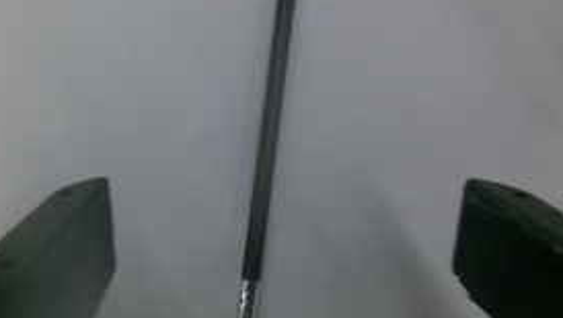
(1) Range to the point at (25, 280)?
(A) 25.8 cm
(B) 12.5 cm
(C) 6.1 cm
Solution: (C) 6.1 cm
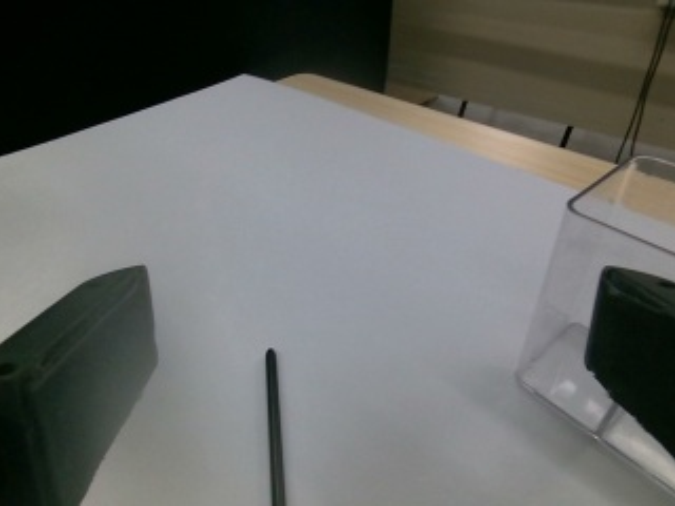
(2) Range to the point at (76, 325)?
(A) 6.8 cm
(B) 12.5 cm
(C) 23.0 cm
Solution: (A) 6.8 cm
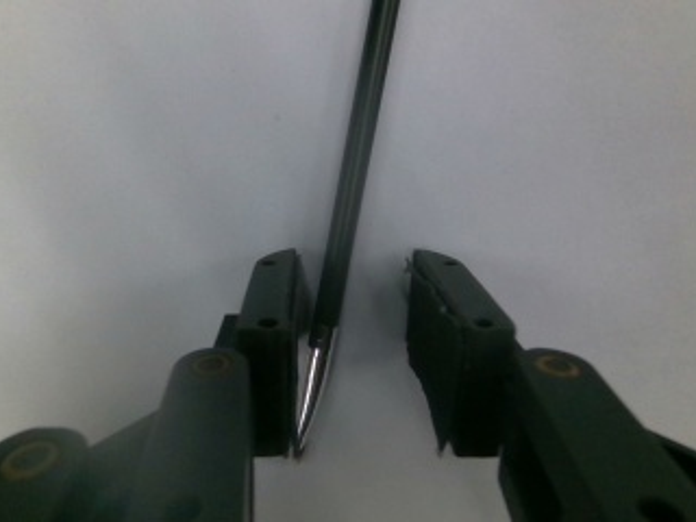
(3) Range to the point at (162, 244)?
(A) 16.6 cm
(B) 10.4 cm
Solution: (B) 10.4 cm
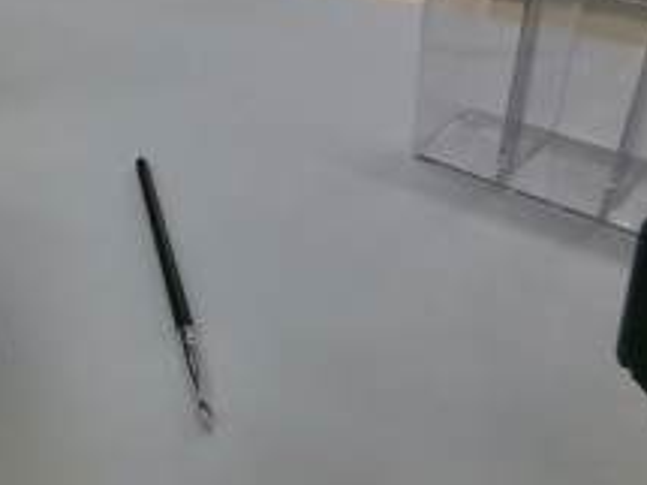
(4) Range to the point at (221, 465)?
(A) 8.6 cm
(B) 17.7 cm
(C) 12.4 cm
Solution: (B) 17.7 cm
